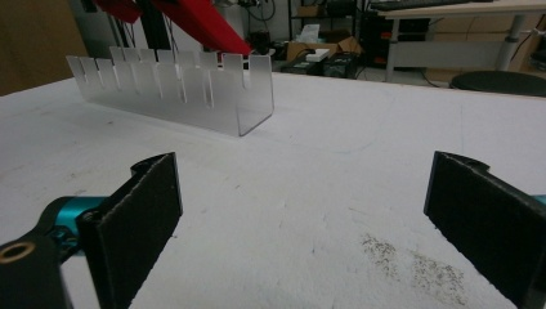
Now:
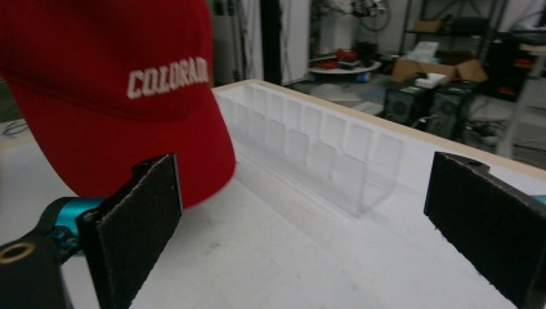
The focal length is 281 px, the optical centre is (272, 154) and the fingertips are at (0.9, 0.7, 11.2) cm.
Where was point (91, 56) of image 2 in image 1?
out of view
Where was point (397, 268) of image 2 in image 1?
[280, 163]
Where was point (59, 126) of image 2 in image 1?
out of view
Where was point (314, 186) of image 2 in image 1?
[195, 121]
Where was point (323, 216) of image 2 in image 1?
[206, 143]
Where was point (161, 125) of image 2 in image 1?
out of view
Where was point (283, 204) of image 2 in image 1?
[163, 143]
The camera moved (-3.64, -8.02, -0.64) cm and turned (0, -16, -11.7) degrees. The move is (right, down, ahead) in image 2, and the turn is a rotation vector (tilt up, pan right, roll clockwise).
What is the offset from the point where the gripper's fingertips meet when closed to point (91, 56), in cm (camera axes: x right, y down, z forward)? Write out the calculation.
In image 1: out of view, so can't triangulate
Estimated depth ≈ 15.8 cm
Right of the camera ≈ -10.3 cm
Down from the camera ≈ -5.6 cm
From the fingertips = (right, down, depth) − fingertips = (-10.3, -5.6, 15.8) − (0.9, 0.7, 11.2) = (-11.2, -6.3, 4.6) cm
Between the fingers? no
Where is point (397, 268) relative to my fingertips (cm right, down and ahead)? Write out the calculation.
In image 1: (280, 163)
Lens distortion: small
Corrected for the turn = (280, 163) rotated by (0, 16, 11.7) degrees = (359, 173)
Shift in y = 173 − 268 = -95 px
Pixels from centre = 173 − 154 = 19 px
Depth = (focal length × move down − pixels from centre × move ahead) ÷ shift = (281 × (-8.02) − 19 × (-0.64)) ÷ (-95) = (-2253.62 − (-12.16)) ÷ (-95) = -2241.46 ÷ (-95) = 23.6 cm
Right of the camera = (x − centre x) × depth ÷ focal length = (397 − 272) × 23.6 ÷ 281 = 10.5 cm
Down from the camera = (y − centre y) × depth ÷ focal length = (268 − 154) × 23.6 ÷ 281 = 9.6 cm
From the fingertips = (right, down, depth) − fingertips = (10.5, 9.6, 23.6) − (0.9, 0.7, 11.2) = (9.6, 8.9, 12.4) cm
Between the fingers? no
